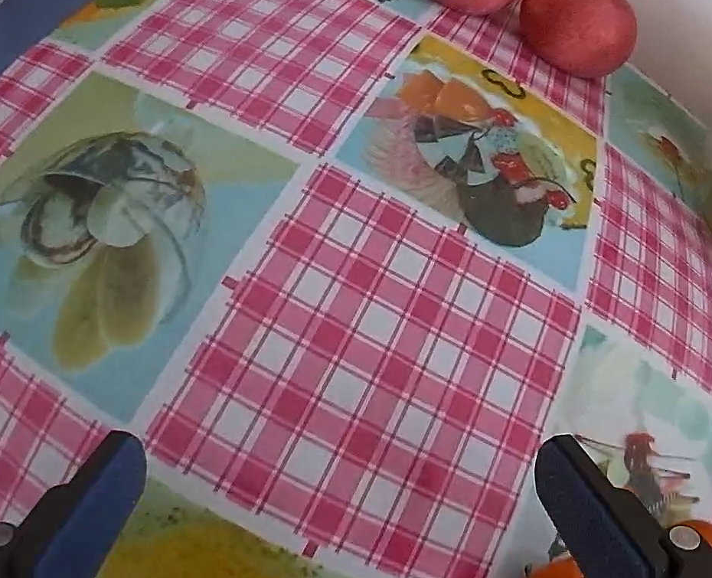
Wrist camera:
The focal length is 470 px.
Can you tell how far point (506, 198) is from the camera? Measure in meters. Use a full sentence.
In this image, the depth of point (506, 198) is roughly 0.192 m.
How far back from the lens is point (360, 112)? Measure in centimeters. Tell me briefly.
The distance from the camera to point (360, 112) is 19.2 cm.
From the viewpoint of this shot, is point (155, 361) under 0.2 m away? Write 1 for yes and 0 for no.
1
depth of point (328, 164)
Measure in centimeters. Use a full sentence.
From the viewpoint of this photo, point (328, 164) is 17.8 cm away.
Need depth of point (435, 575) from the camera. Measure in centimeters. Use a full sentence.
In this image, the depth of point (435, 575) is roughly 13.1 cm.
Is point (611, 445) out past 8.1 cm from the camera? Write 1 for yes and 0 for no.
1
